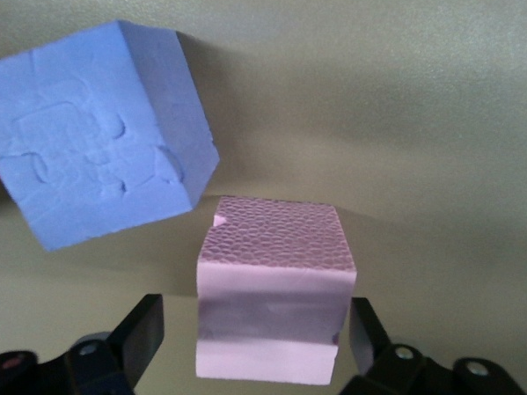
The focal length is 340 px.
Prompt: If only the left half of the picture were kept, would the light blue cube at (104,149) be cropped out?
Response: No.

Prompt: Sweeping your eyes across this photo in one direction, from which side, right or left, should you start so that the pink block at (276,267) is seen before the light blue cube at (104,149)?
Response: Right.

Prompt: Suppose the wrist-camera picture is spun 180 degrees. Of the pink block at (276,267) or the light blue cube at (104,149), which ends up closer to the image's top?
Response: The pink block.

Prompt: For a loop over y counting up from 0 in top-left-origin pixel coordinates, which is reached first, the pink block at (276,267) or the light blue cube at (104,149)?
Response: The light blue cube.

